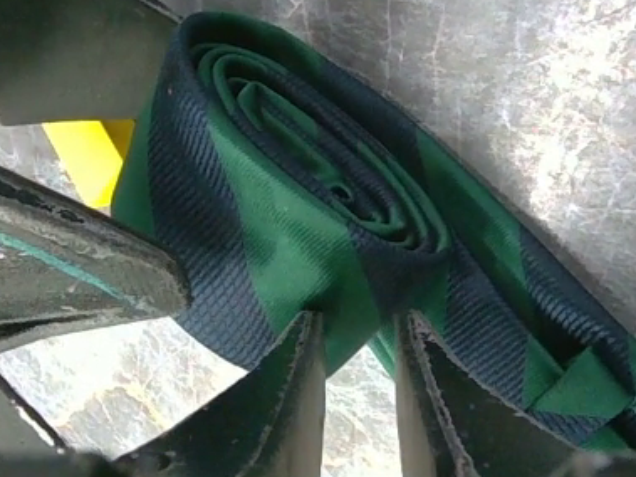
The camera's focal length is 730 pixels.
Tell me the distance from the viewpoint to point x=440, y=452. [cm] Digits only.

7.7

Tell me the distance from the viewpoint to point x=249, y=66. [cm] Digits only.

16.1

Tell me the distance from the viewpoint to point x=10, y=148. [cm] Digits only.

27.9

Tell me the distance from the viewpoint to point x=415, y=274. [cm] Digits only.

14.8

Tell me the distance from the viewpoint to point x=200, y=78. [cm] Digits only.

15.0

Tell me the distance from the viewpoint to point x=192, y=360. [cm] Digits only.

23.5

